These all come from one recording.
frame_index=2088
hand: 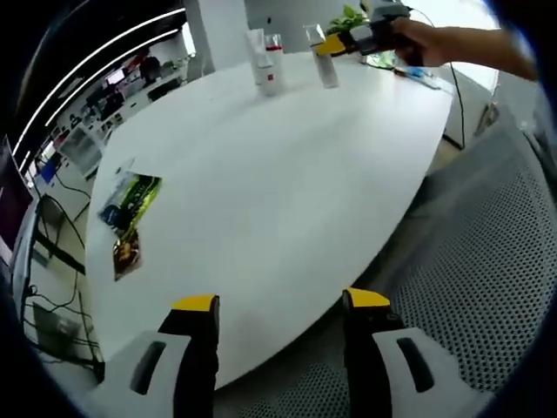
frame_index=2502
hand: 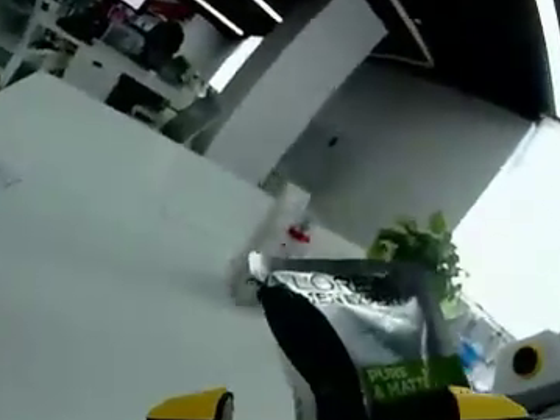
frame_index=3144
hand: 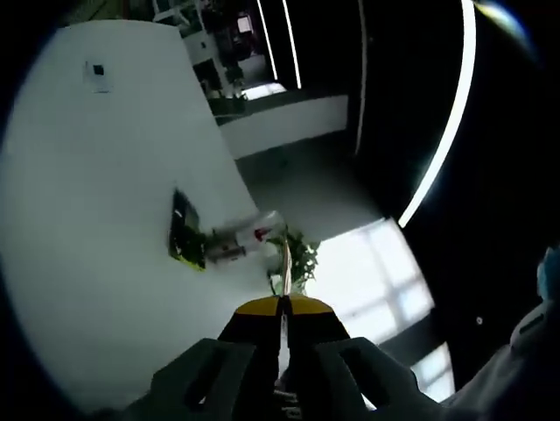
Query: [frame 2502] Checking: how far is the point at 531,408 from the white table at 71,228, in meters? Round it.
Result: 0.50
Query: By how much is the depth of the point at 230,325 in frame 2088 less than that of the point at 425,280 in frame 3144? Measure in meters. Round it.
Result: 1.95
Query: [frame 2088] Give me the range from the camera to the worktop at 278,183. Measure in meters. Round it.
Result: 0.22
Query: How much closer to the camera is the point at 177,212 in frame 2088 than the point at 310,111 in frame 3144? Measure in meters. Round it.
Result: 2.43
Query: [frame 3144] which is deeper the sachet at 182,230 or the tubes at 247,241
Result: tubes
